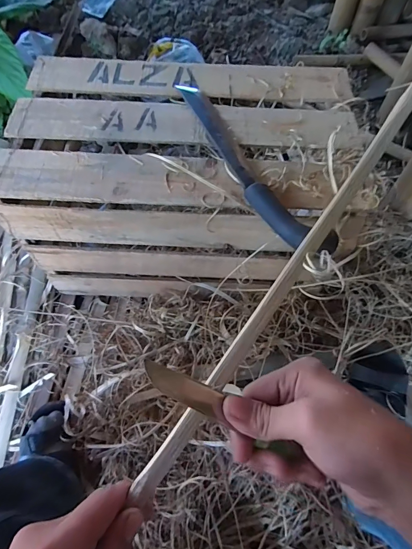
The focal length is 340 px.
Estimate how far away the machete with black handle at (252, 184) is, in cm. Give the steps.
Opposite edges: (175, 86), (333, 253)
True size ≈ 35.7 cm
Apparent size = √((333 - 175)² + (253 - 86)²) = 230 px
Distance from the camera = focal length · true size / apparent size = 340 · 35.7 / 230 = 52.8 cm
